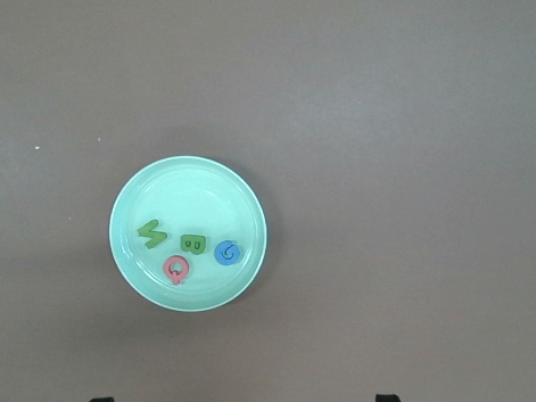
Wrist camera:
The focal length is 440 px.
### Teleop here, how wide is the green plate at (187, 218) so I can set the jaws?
0.197 m

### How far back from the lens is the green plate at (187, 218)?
0.571 m

